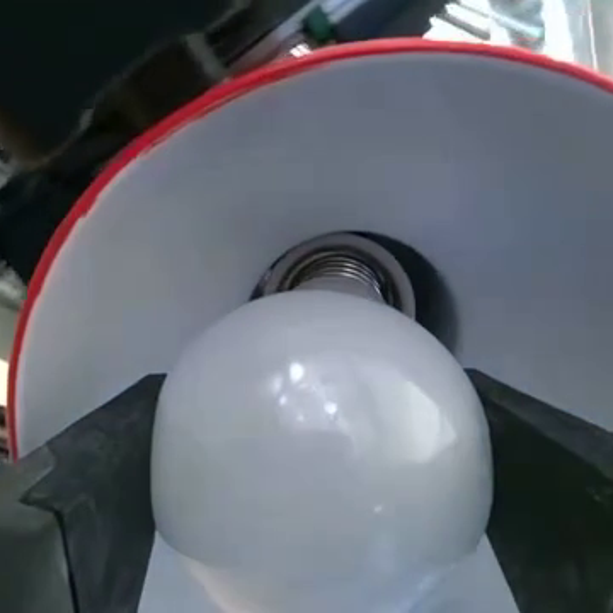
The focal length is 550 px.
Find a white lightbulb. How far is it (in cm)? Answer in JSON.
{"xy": [309, 446], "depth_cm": 7.8}
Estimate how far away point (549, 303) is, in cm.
12.0
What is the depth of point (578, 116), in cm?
9.5
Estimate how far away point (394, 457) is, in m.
0.078
